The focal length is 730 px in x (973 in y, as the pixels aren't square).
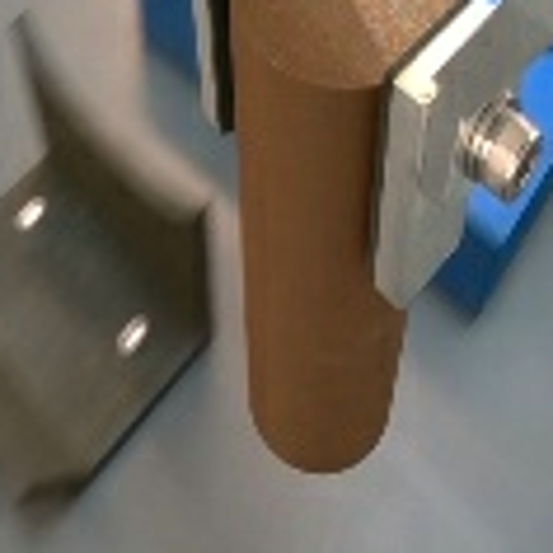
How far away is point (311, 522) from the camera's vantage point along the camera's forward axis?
316 mm

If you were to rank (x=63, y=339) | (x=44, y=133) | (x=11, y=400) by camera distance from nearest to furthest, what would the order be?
1. (x=11, y=400)
2. (x=63, y=339)
3. (x=44, y=133)

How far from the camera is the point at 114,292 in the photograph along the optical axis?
35.3 centimetres

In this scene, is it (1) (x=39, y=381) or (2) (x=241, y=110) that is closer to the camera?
(2) (x=241, y=110)

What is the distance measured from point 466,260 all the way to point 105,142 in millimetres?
170

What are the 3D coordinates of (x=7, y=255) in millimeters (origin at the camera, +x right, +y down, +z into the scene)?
(-132, -8, 361)

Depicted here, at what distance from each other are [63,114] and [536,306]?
0.241m

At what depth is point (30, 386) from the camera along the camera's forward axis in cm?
33.1

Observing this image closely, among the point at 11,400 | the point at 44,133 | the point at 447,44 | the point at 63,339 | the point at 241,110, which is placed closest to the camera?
the point at 447,44

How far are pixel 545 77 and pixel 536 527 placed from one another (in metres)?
0.167

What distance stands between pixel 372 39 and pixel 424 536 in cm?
23.1

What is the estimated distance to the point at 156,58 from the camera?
1.417 ft

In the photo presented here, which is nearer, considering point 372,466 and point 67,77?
point 372,466

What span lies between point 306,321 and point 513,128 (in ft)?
0.173

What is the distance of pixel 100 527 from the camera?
0.312 meters

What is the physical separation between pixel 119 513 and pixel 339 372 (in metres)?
0.189

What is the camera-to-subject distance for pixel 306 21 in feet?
0.398

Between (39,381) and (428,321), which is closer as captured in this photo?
(39,381)

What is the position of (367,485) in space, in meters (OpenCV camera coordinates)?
(0.041, 0.070, 0.324)

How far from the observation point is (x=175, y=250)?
318 millimetres

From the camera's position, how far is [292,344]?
0.499ft

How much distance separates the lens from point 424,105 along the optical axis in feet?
0.343

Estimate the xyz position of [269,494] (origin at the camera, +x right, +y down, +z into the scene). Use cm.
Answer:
(-0.3, 7.2, 32.0)
